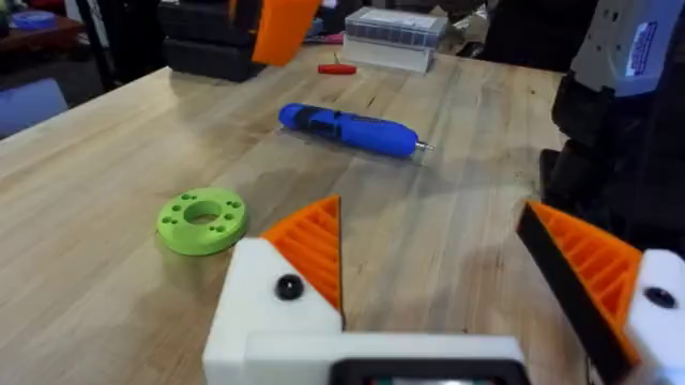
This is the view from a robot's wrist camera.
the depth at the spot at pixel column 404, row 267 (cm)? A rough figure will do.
38 centimetres
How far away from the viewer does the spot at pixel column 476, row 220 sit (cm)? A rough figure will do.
44 centimetres
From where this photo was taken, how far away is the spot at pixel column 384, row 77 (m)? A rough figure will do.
0.78 metres
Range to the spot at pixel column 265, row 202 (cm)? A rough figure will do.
45 centimetres
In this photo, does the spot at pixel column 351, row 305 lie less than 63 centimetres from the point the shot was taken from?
Yep
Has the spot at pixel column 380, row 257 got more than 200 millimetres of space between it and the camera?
Yep
